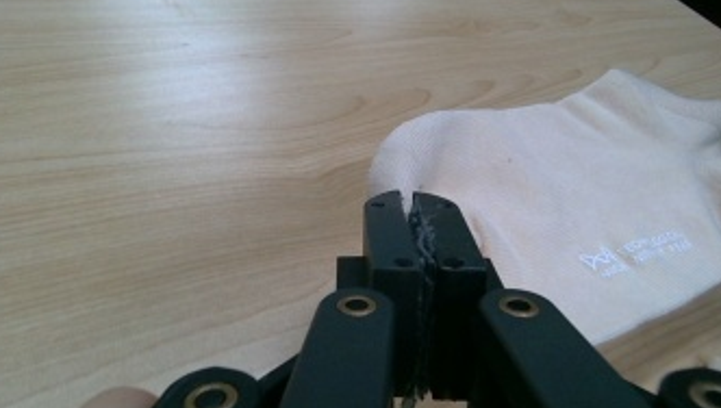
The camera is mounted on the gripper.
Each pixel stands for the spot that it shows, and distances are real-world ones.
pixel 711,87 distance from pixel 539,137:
0.295 metres
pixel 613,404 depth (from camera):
0.052 metres
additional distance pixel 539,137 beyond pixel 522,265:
0.044 metres
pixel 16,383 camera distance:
0.127 metres
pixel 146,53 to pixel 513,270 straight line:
0.202 metres
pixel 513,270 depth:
0.124 metres
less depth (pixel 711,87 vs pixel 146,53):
Pixel 146,53
